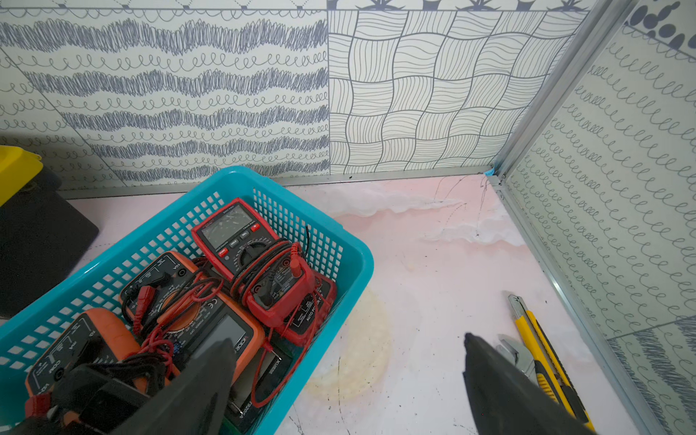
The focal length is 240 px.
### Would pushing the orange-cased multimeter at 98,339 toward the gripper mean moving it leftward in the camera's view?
no

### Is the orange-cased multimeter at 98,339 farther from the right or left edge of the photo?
right

